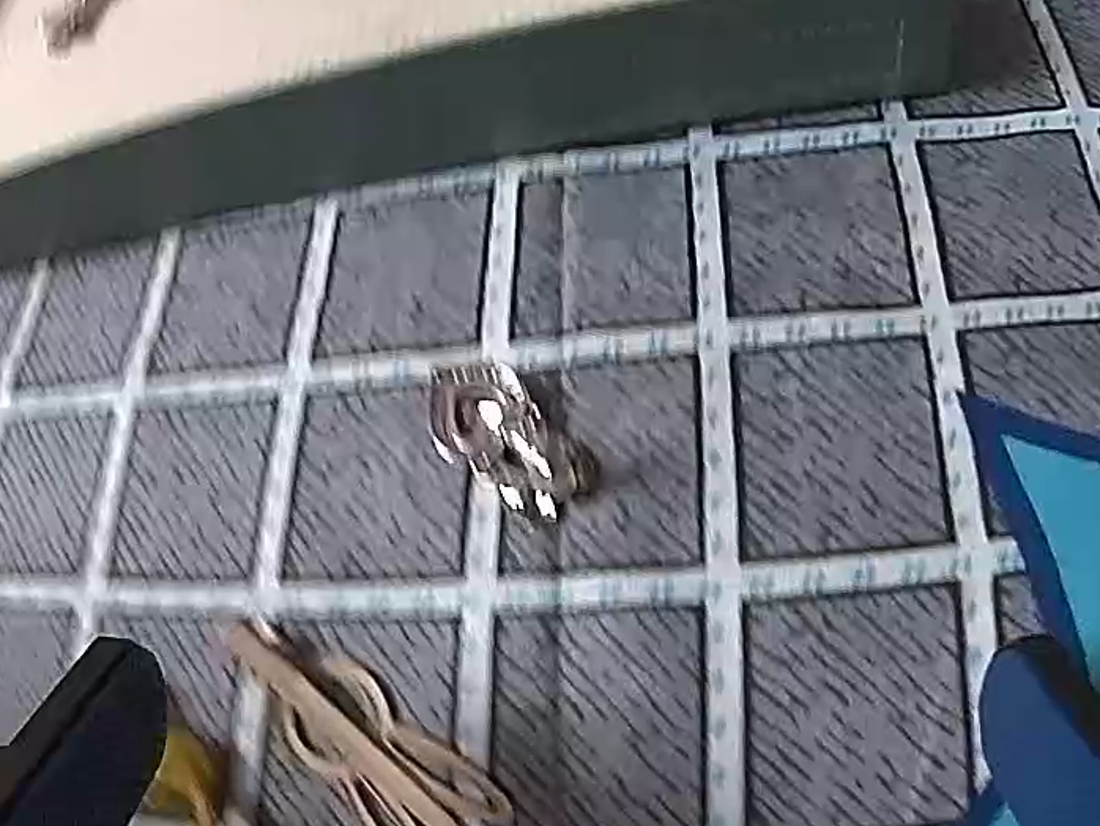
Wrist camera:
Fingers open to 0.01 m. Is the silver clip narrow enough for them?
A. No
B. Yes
A.
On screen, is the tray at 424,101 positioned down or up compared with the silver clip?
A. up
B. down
A.
